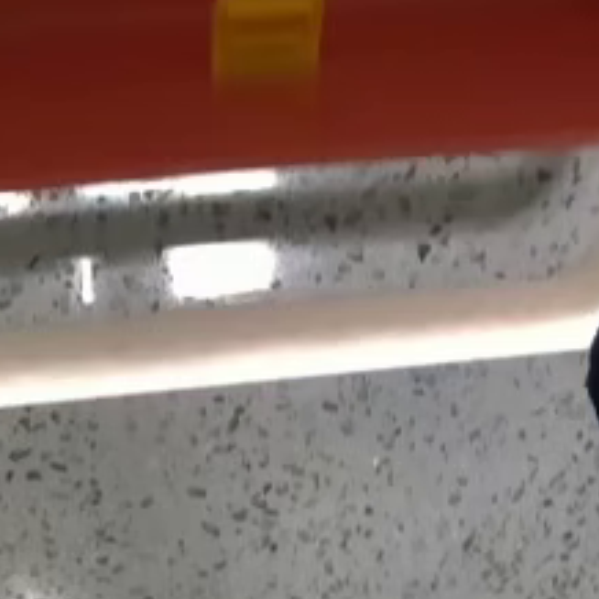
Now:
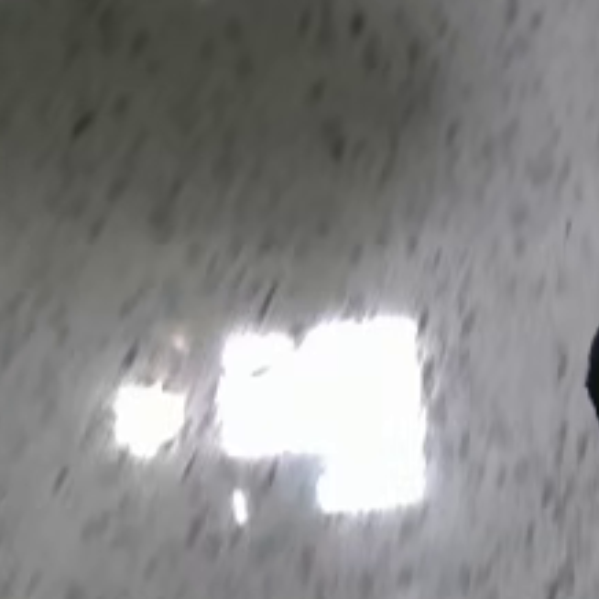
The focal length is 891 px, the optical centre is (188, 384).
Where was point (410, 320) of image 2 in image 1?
out of view
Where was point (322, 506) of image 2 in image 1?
hidden
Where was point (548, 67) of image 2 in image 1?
out of view
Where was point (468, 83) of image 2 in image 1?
out of view
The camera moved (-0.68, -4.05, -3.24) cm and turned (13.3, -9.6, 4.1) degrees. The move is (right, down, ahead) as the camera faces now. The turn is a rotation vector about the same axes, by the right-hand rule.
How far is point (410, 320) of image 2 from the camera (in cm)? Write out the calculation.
Same point in image 1: out of view, so can't triangulate
Depth ≈ 18.6 cm
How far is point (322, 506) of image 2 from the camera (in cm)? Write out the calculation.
Same point in image 1: hidden, so can't triangulate
Depth ≈ 20.1 cm
